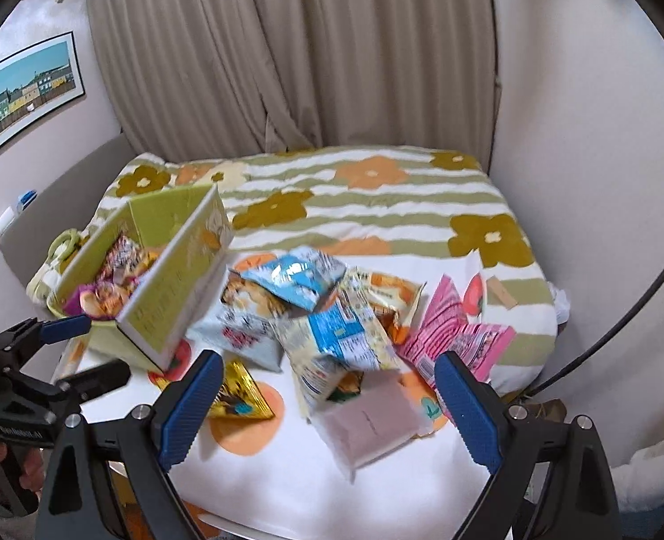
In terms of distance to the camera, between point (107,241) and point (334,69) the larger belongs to point (334,69).
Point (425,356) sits 9.9 inches from the camera.
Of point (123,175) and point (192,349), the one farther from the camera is point (123,175).
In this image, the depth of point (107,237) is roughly 16.1 inches.
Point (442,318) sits 10.0 inches from the camera.
